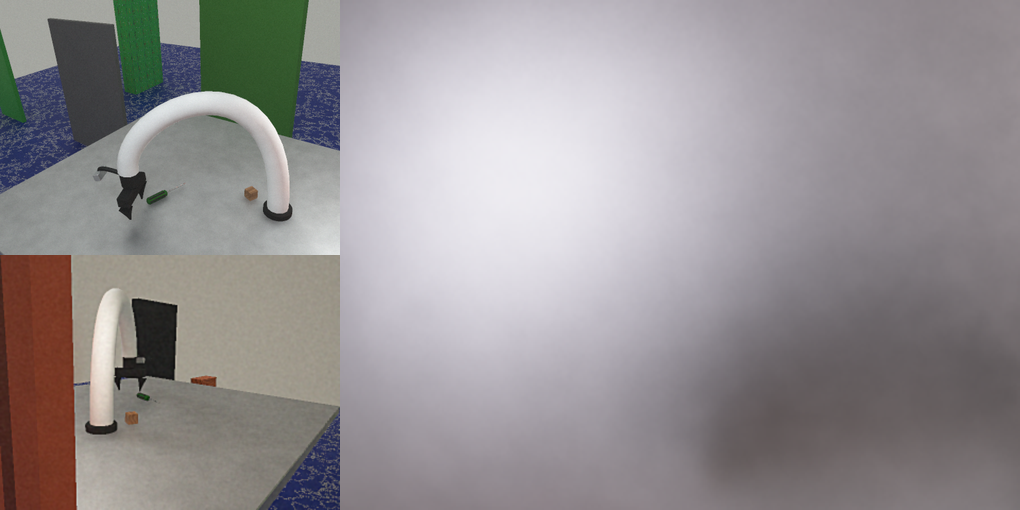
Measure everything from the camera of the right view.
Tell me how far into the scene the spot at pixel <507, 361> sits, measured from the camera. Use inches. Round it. 7 in
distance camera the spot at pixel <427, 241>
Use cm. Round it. 16 cm
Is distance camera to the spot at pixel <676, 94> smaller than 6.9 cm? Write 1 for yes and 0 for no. 0
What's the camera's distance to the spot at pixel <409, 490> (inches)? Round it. 8 in
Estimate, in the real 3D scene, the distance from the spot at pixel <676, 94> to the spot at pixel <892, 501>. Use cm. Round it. 10 cm
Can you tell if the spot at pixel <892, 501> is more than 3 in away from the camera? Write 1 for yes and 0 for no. 1
